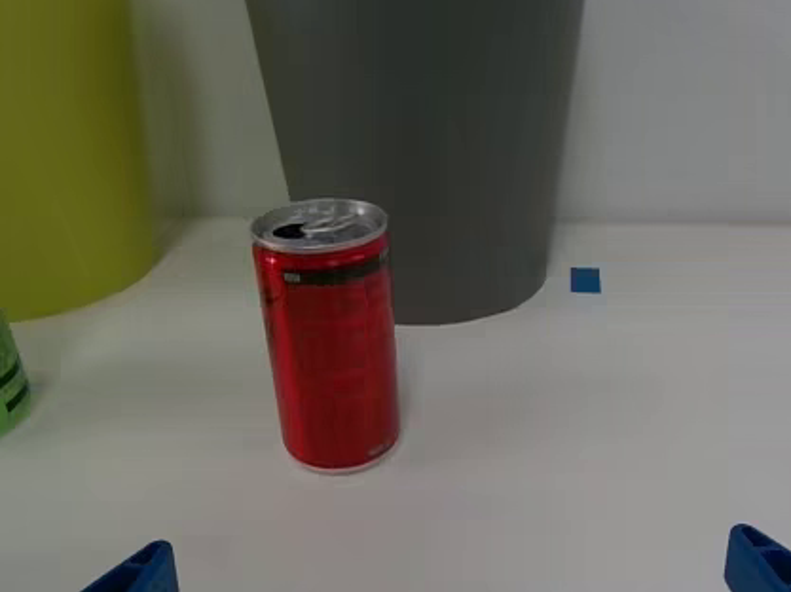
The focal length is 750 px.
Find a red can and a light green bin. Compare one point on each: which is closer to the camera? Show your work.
Red can: at (325, 333), depth ~ 28.3 cm
Light green bin: at (67, 92), depth ~ 40.4 cm
Compare the depths: 28.3 < 40.4
Closer to the camera: red can
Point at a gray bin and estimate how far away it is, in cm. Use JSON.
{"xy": [414, 73], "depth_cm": 35.8}
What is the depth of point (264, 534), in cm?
28.6
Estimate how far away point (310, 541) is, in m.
0.28
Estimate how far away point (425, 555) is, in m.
0.28
